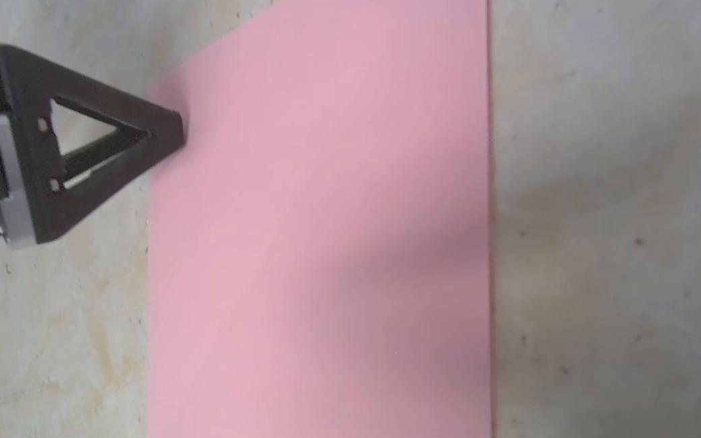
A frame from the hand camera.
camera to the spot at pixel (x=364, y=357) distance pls roughly 5.5in
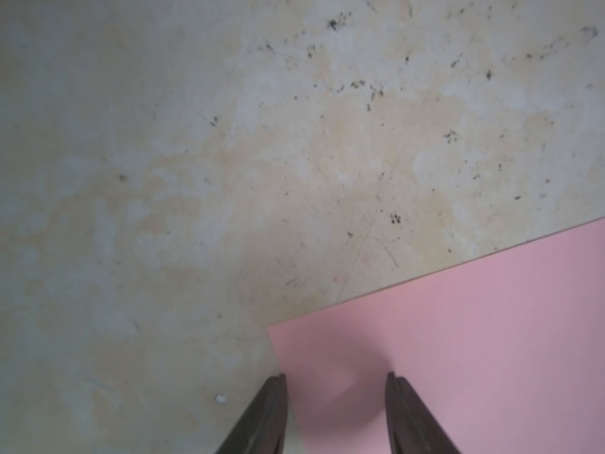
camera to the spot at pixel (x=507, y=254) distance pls roughly 3.3in
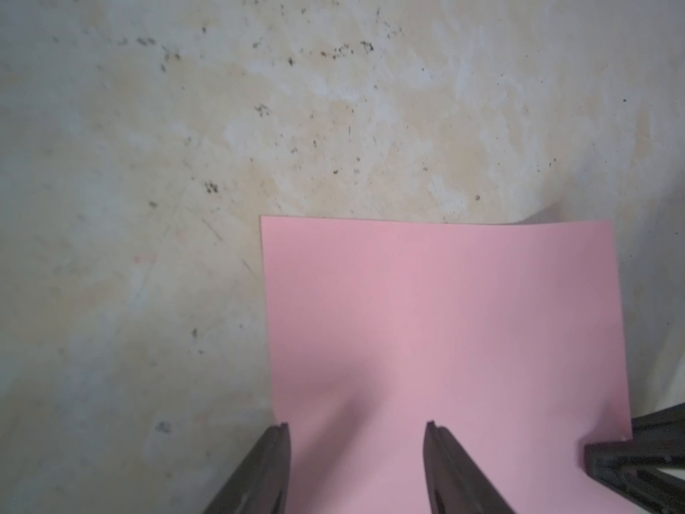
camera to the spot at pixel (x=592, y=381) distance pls roughly 6.1in
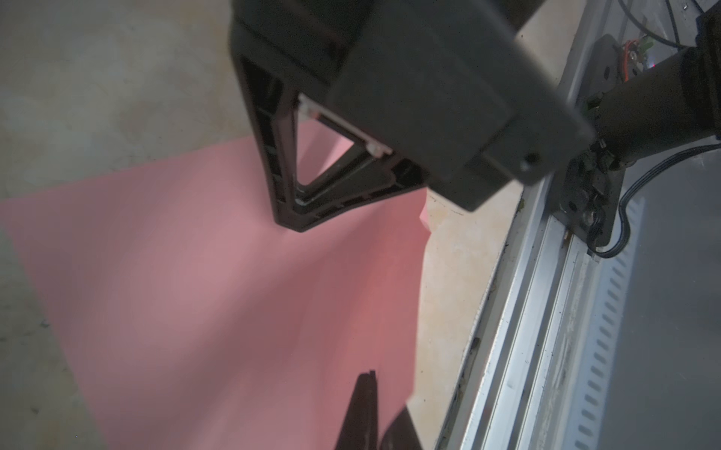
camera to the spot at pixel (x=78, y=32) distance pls roughly 4.6in
